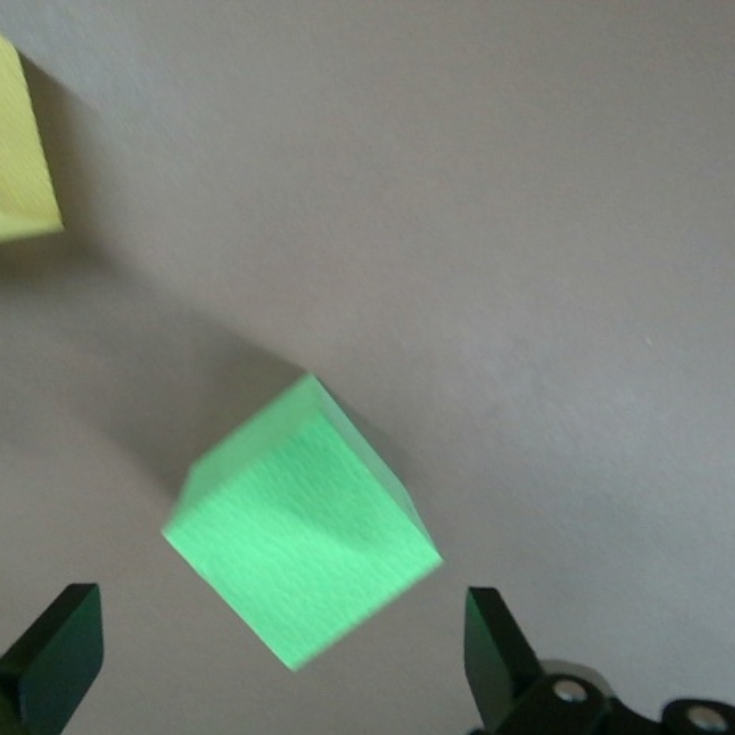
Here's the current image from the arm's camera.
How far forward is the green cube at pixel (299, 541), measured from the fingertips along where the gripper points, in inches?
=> 0.8 in.
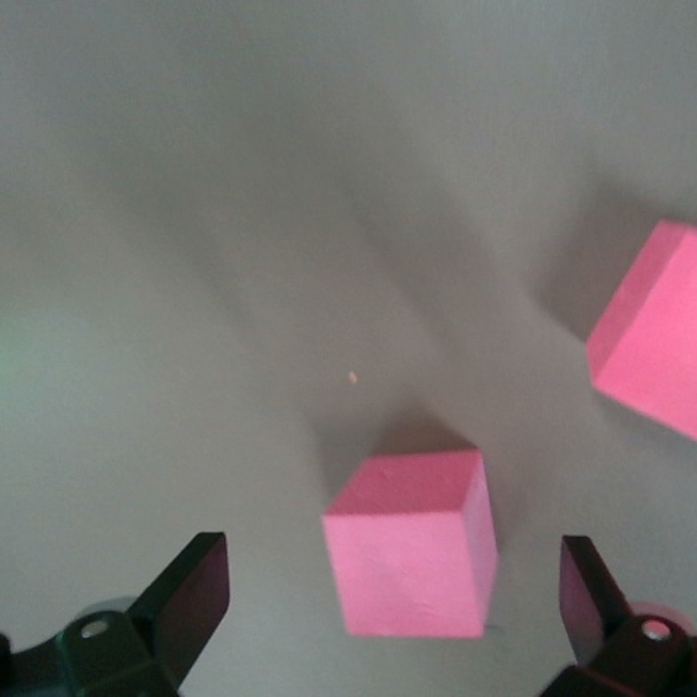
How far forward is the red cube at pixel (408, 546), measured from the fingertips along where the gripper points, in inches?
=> 2.4 in.
